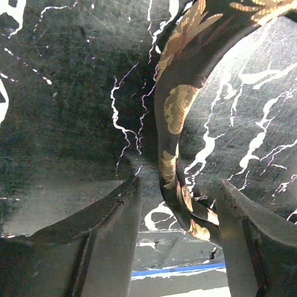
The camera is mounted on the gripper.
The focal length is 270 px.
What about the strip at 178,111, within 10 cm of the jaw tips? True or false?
True

